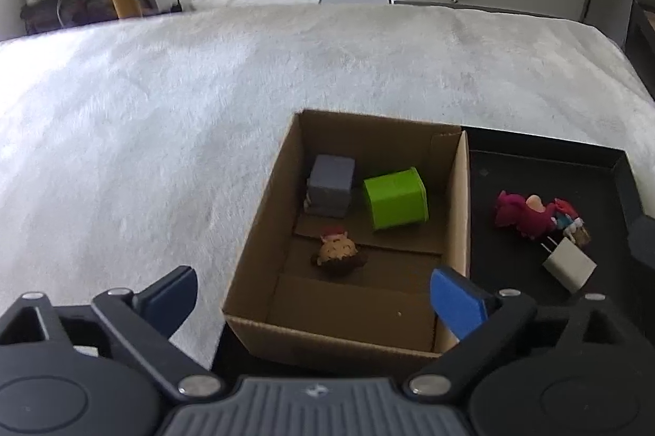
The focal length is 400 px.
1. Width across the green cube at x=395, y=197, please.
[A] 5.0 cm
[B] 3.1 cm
A
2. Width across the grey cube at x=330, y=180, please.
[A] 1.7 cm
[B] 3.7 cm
B
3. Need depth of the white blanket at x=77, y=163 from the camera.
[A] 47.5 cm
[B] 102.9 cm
A
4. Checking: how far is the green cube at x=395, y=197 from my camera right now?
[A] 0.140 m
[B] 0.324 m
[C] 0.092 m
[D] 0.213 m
B
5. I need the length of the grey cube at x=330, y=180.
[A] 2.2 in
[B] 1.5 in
A
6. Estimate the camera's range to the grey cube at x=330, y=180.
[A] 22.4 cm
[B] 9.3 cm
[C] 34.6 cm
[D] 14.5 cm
C
